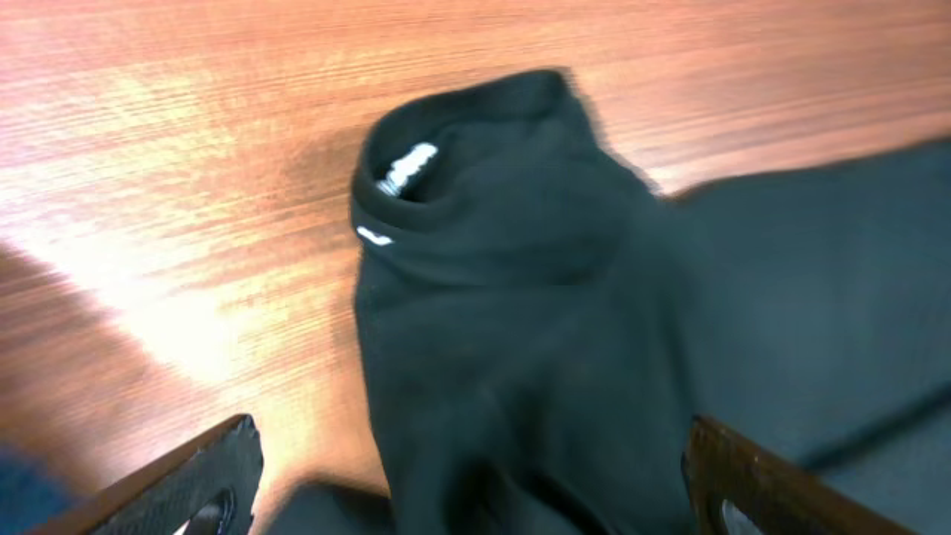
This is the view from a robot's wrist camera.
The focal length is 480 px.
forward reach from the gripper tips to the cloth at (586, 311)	14.8 centimetres
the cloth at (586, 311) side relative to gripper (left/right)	Right
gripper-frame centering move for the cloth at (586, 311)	5.8 centimetres to the right, 6.0 centimetres down
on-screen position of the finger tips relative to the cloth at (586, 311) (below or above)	Below
